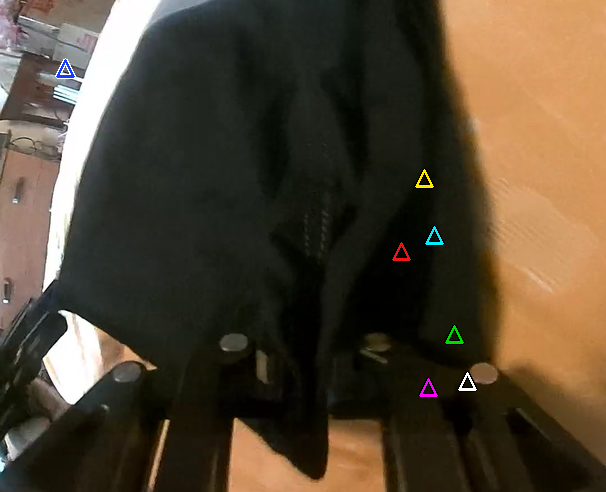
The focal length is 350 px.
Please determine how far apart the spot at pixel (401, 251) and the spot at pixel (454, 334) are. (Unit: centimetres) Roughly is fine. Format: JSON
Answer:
{"value_cm": 3}
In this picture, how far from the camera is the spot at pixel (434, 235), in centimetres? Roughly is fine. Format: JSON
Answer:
{"value_cm": 11}
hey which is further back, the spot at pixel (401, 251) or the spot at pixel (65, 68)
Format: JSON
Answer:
{"value": "spot at pixel (65, 68)"}
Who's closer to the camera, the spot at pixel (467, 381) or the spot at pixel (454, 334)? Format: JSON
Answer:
{"value": "spot at pixel (467, 381)"}
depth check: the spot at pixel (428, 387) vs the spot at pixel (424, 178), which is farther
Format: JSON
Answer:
{"value": "spot at pixel (424, 178)"}
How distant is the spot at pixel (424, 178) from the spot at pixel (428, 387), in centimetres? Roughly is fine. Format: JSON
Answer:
{"value_cm": 7}
